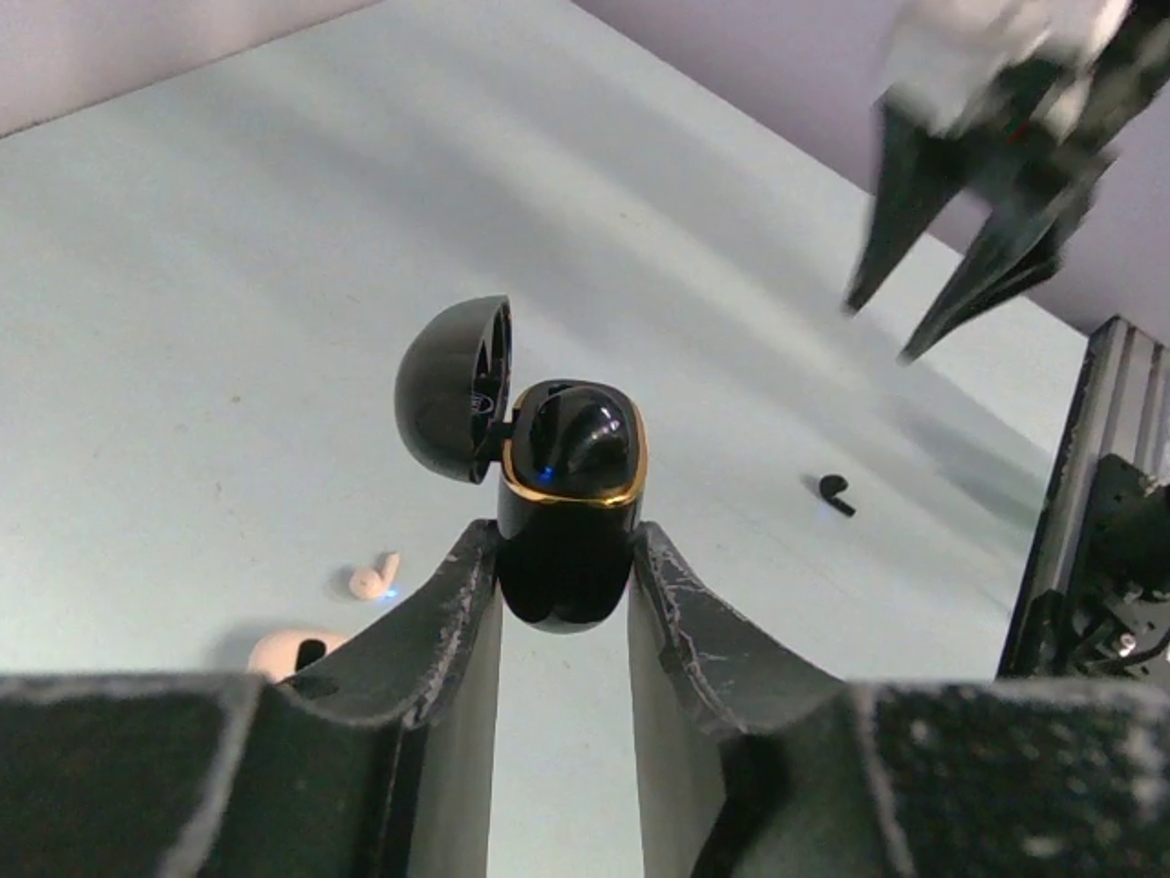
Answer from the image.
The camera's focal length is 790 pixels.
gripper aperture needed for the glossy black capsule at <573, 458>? About 2.0 cm.
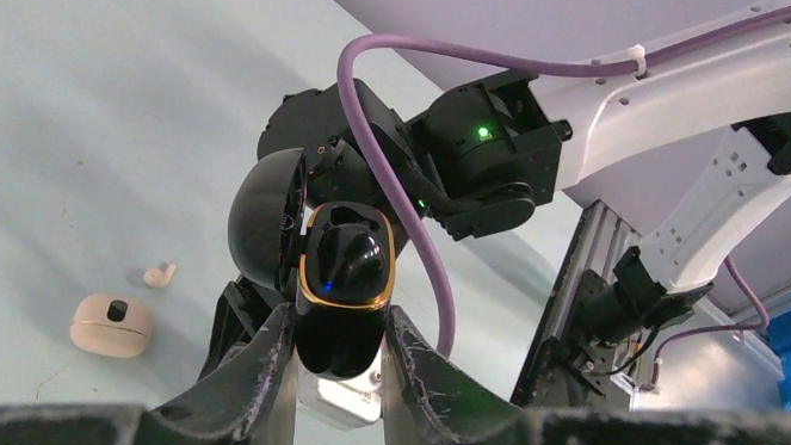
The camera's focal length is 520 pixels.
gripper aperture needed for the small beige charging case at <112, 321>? About 5.3 cm.
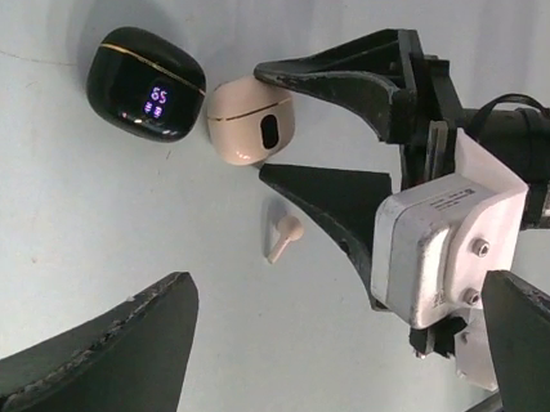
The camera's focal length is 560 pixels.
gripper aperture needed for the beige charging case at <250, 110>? About 4.8 cm.
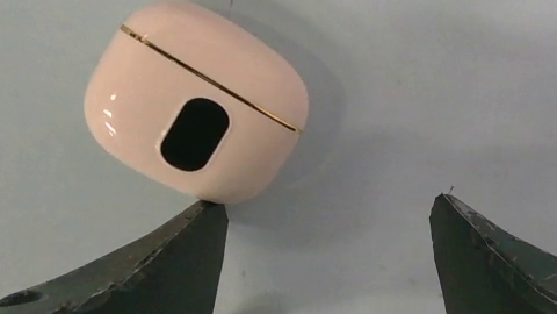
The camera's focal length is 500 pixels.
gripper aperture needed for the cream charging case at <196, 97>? About 5.1 cm.
